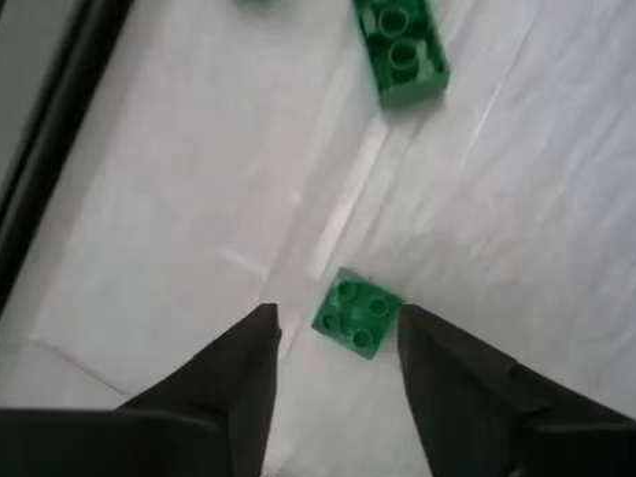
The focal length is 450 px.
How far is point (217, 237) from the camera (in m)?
0.246
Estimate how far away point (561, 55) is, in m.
0.201
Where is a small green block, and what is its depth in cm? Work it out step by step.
Position in the image: (357, 313)
Endpoints: (325, 296), (389, 331)
Span in the image = √((389 - 325)² + (331 - 296)²) = 73 px
True span ≈ 3.3 cm
Distance = focal length × true span / span in the image = 450 × 3.3 / 73 = 20.3 cm
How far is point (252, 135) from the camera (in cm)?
24.2
